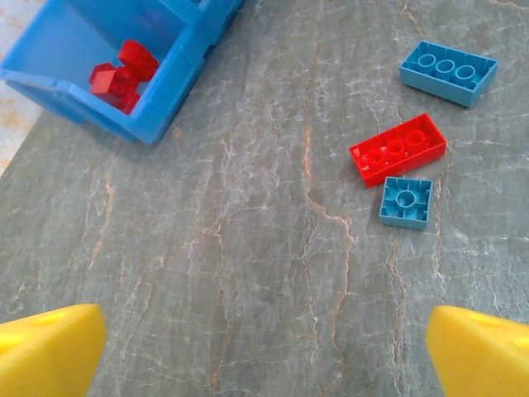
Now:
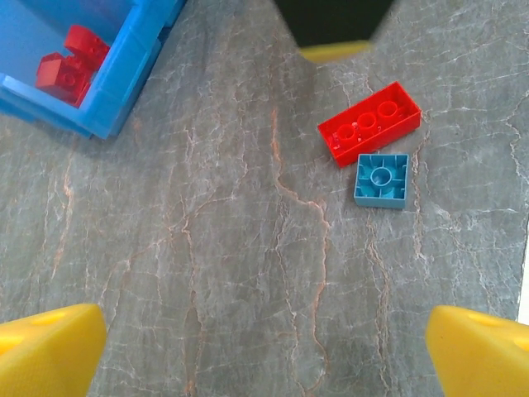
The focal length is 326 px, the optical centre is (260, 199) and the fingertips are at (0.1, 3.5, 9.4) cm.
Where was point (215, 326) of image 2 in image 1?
[240, 324]
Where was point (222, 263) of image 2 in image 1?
[251, 267]
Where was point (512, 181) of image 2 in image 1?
out of view
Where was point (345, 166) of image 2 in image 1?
[371, 187]
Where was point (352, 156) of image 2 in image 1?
[379, 178]
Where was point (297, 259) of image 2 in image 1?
[321, 269]
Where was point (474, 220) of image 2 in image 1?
[491, 246]
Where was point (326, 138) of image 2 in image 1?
[356, 159]
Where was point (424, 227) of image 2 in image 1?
[443, 249]
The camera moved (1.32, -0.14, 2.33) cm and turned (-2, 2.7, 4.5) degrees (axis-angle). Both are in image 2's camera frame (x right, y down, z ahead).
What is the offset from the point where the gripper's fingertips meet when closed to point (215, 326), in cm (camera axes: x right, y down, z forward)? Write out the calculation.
Same point in image 1: (240, 324)
Lens distortion: small
Corrected for the turn = (240, 324) rotated by (2, -2.7, -4.5) degrees = (234, 313)
Parallax in x = 234 - 215 = 19 px
Pixels from centre = 234 - 260 = -26 px
Depth = (focal length × move right - pixels from centre × move ahead) / parallax = (326 × 1.32 - (-26) × 2.33) / 19 = (430.32 - (-60.58)) / 19 = 490.9 / 19 = 25.8 cm
Right of the camera = (x - centre x) × depth / focal length = (215 - 260) × 25.8 / 326 = -3.6 cm
Down from the camera = (y - centre y) × depth / focal length = (326 - 199) × 25.8 / 326 = 10.1 cm
Offset = (right, down, depth) - fingertips = (-3.6, 10.1, 25.8) - (0.1, 3.5, 9.4) = (-3.7, 6.6, 16.4) cm
Would closing now pinch that exact spot? no
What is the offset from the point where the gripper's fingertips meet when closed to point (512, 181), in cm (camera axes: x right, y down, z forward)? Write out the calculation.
Same point in image 1: out of view, so can't triangulate
Depth by eye ≈ 20.1 cm
Right of the camera ≈ 15.8 cm
Down from the camera ≈ -1.1 cm
Offset = (right, down, depth) - fingertips = (15.8, -1.1, 20.1) - (0.1, 3.5, 9.4) = (15.7, -4.6, 10.7) cm
Would closing now pinch that exact spot? no
